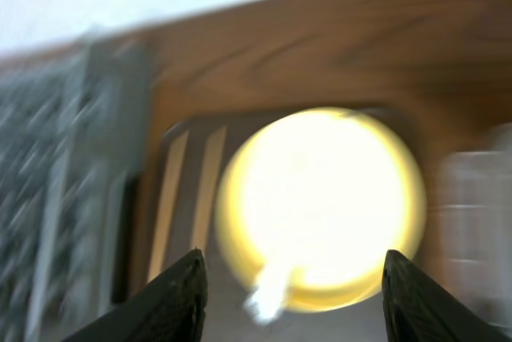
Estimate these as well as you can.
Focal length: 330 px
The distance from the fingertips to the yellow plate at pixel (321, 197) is 23.2 cm.
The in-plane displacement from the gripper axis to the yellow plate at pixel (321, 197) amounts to 2.9 cm right and 10.0 cm down.
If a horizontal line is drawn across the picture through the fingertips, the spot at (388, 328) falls below it.
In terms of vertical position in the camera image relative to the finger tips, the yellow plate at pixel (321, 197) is further up.
